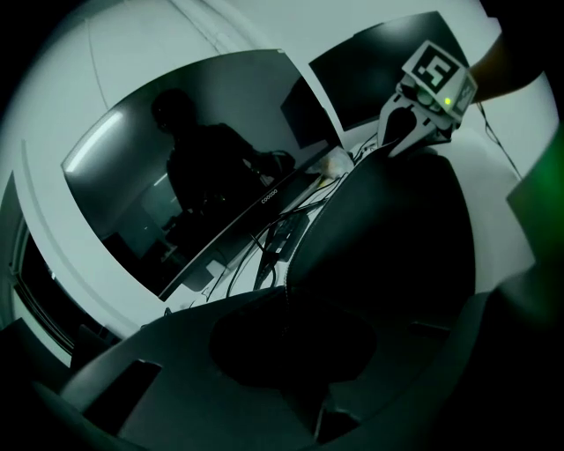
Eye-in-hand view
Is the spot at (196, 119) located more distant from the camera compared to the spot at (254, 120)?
No
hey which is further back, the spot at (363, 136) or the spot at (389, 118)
The spot at (363, 136)
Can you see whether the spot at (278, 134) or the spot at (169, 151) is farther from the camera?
The spot at (278, 134)
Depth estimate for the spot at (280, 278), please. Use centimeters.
About 23.8 centimeters
